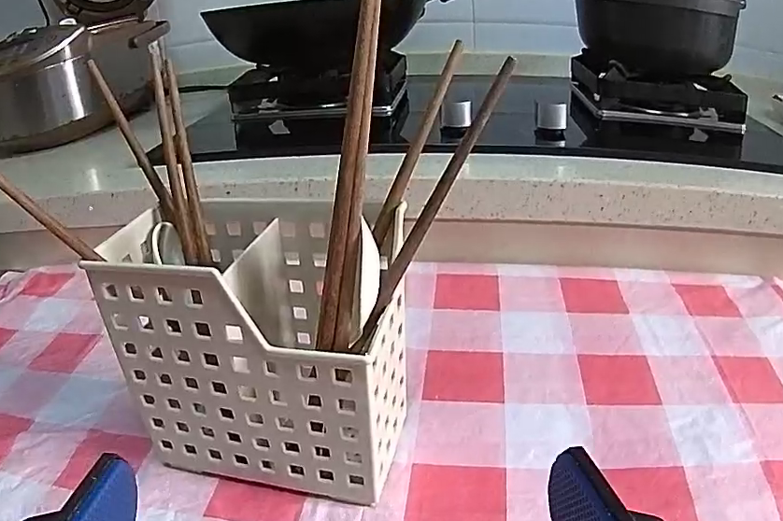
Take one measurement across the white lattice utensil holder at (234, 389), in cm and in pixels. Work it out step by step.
Actual size ≈ 16.0 cm
Edge pixels: (244, 200), (244, 479)
Size in the image = 479 − 200 = 279 px
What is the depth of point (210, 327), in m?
0.265
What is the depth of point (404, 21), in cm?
66.2
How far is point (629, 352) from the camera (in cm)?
40.0
